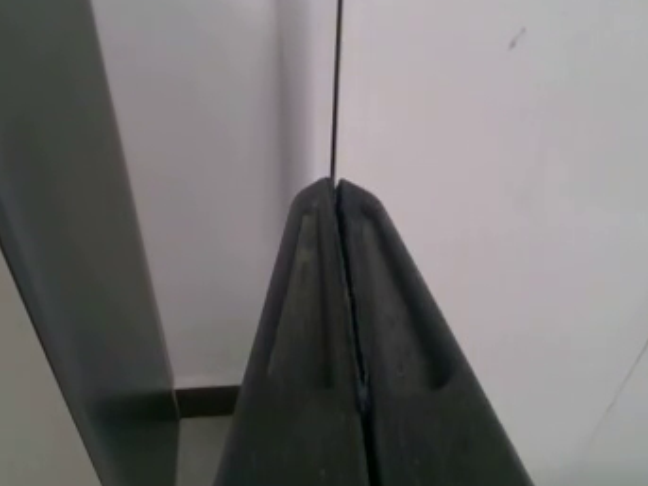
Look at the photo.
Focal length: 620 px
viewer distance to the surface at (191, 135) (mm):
492
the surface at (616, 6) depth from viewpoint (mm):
238
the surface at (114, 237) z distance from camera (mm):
460
